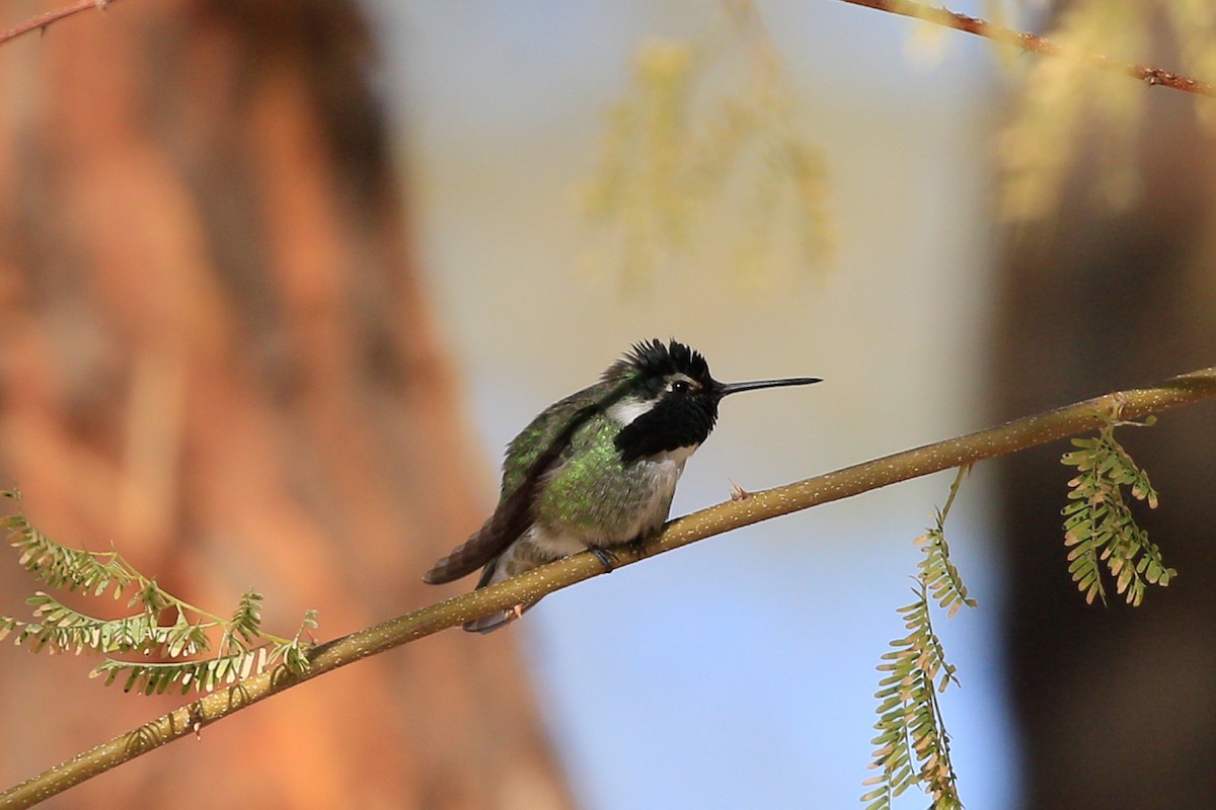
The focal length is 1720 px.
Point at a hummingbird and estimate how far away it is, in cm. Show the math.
Position in the image: (595, 467)
Endpoints: (431, 583), (707, 369)
Size in the image = √((707 − 431)² + (583 − 369)²) = 349 px
Physical size ≈ 5.9 cm
Depth = focal length × physical size / size in the image = 1720 × 5.9 / 349 = 29.1 cm
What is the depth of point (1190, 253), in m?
0.38
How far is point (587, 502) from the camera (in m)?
0.29
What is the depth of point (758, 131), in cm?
27.2
